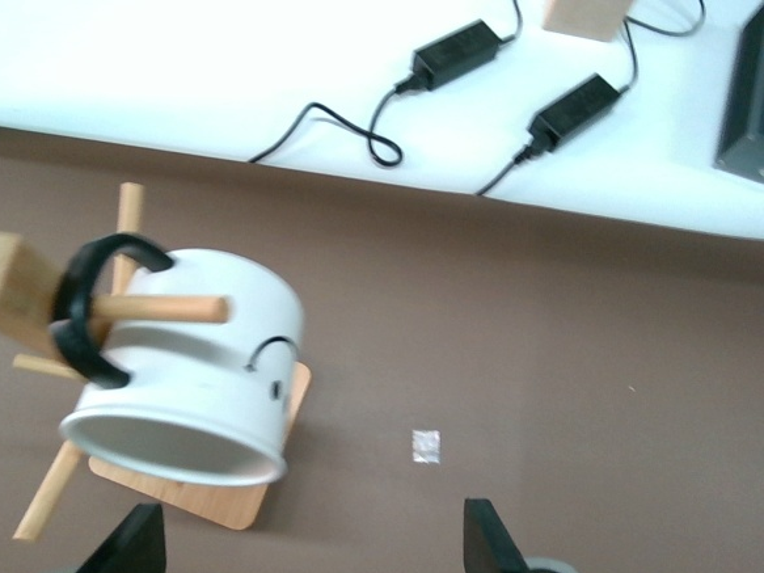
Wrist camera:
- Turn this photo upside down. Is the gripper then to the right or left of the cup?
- left
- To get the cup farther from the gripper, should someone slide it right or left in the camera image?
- left
